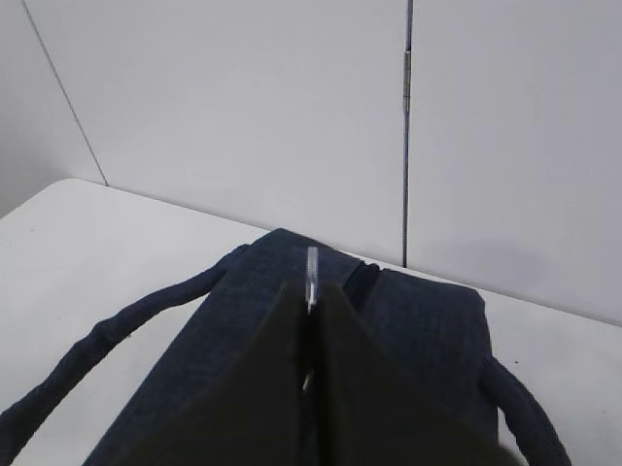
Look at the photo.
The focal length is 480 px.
Q1. The surface at [499, 115] is how far from the surface at [510, 265]?
(1) 13.9 cm (2) 6.6 cm
A1. (1)

Q2. Report the depth difference of the surface at [499, 115] with respect to the surface at [287, 322].
(1) 23.6 cm (2) 38.7 cm (3) 103.9 cm (4) 63.4 cm
A2. (1)

Q3. Hey, which is nearer the camera, the surface at [75, 252] or the surface at [366, 178]?
(1) the surface at [366, 178] (2) the surface at [75, 252]
A3. (1)

Q4. Identify whichever of the surface at [510, 265] and the surface at [4, 294] lies farther from the camera.
(1) the surface at [510, 265] (2) the surface at [4, 294]
A4. (2)

